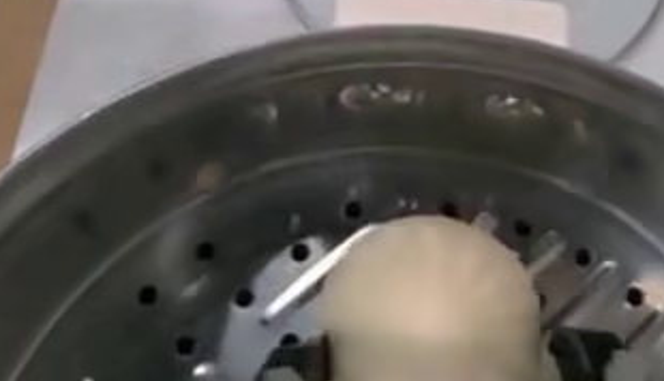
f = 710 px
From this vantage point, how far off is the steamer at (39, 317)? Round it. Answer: 23 cm
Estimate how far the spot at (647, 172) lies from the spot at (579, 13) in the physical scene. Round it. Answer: 26 cm
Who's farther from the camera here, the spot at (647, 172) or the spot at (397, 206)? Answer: The spot at (397, 206)
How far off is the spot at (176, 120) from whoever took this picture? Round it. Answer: 21 cm
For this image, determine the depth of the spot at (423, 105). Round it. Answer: 23 cm
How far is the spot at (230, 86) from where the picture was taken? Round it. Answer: 21 cm
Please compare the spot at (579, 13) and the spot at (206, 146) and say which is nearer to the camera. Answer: The spot at (206, 146)
